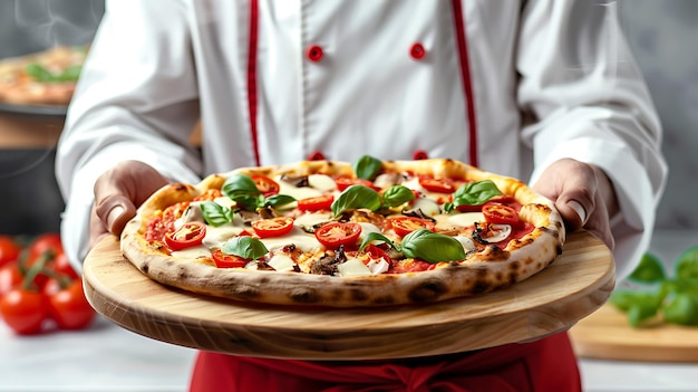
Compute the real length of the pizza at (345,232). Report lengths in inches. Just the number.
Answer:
12.0
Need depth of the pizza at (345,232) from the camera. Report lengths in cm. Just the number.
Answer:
96.4
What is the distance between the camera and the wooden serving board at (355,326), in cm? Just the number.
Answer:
82.9
